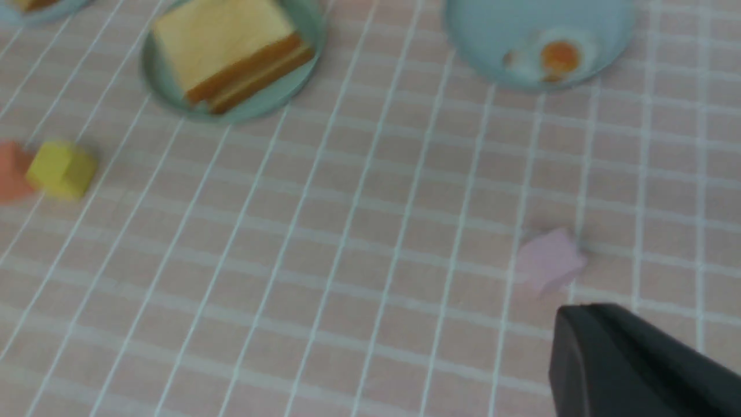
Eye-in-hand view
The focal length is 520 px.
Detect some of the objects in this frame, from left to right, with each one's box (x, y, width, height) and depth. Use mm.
orange block: [0, 141, 35, 63]; 468 mm
yellow block: [26, 141, 71, 59]; 461 mm
green plate: [141, 0, 186, 123]; 557 mm
sandwich: [153, 0, 161, 114]; 494 mm
fried egg: [502, 27, 98, 56]; 514 mm
pink block: [515, 228, 71, 67]; 394 mm

